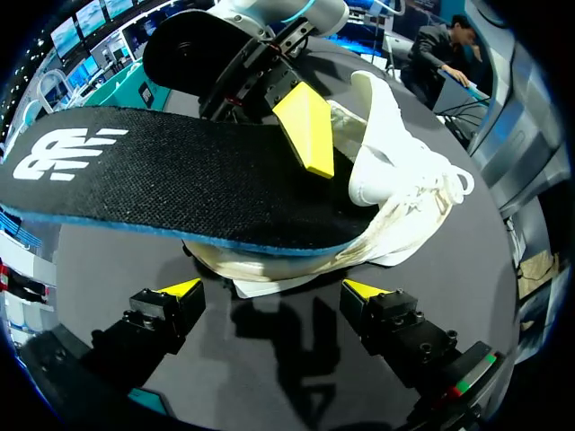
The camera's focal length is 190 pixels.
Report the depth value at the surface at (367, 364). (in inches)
Approximately 5.2 in
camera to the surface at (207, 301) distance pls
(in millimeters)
Approximately 172 mm
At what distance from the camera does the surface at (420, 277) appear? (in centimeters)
Approximately 16.2 cm
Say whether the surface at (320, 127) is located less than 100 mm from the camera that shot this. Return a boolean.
True
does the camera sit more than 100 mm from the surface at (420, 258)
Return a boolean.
True
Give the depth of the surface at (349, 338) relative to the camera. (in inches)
Approximately 5.8 in
